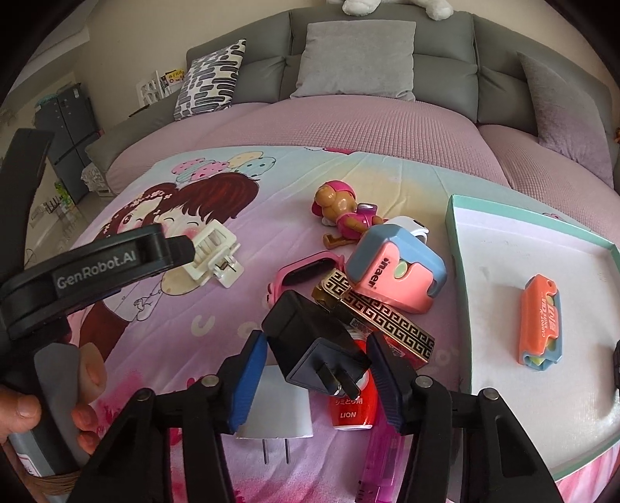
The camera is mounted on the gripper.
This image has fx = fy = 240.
Which is nearer to us in this shot, the green tray near (461, 310) or the toy dog near (341, 213)? Tell me briefly.
Answer: the green tray
Identify whichever of the gold patterned box near (381, 317) and the white plug near (277, 414) lies farther from the camera. Tell me briefly.
Answer: It's the gold patterned box.
The cartoon blanket near (240, 217) is how far from the camera? Tell me briefly.
Answer: I'd say 9.2 inches.
Estimate how far from the lens the black plug near (310, 348) is. Tell me briefly.
Answer: The depth is 3.8 inches.
